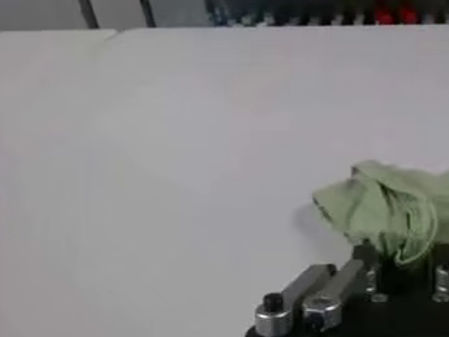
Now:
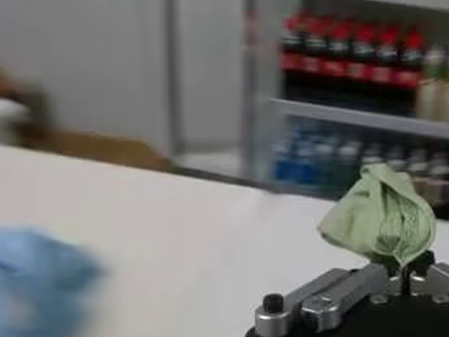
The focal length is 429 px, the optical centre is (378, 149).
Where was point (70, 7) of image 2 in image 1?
out of view
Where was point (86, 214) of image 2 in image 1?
out of view
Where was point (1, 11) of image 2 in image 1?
out of view
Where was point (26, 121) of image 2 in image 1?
out of view
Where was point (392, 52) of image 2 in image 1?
out of view
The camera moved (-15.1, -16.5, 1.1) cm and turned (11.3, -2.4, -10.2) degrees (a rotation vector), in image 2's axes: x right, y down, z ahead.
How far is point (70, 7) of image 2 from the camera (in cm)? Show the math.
In image 1: out of view, so can't triangulate
Depth ≈ 189.3 cm
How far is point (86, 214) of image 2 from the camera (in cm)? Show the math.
In image 1: out of view, so can't triangulate
Depth ≈ 51.9 cm
